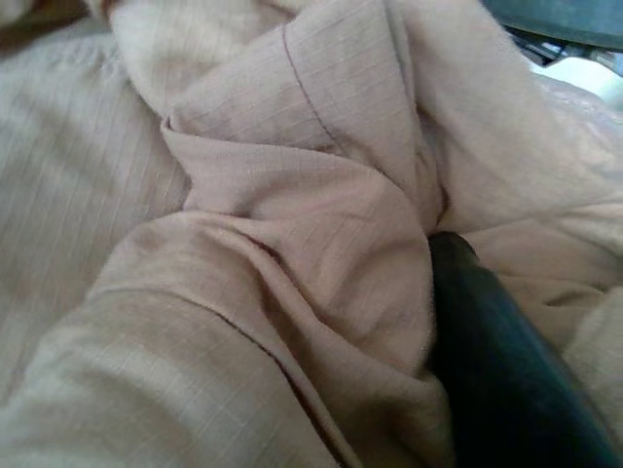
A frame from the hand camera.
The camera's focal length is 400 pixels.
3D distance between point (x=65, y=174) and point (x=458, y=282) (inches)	3.0
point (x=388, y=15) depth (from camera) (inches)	2.6
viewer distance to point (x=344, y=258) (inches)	2.5
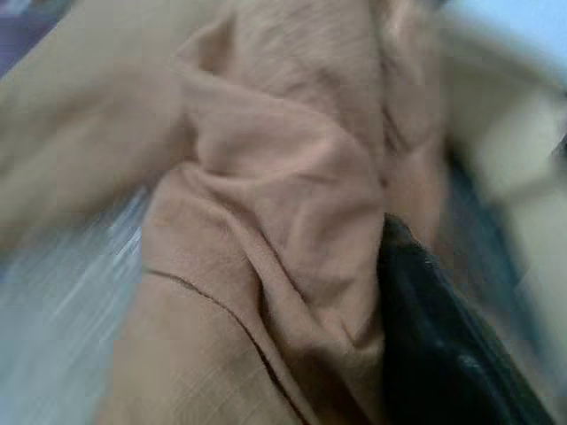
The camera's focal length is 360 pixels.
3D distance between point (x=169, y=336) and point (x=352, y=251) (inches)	1.4
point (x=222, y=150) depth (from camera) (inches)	3.1
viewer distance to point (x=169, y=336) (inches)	2.5
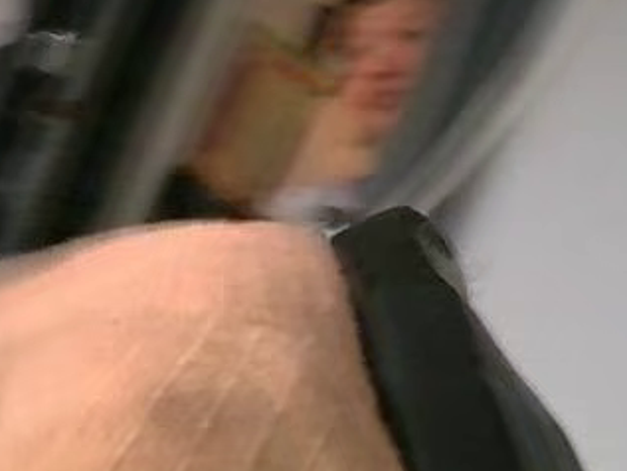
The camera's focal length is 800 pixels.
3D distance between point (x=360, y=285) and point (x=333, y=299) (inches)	0.2
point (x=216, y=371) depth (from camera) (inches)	2.4
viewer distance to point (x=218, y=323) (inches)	2.5
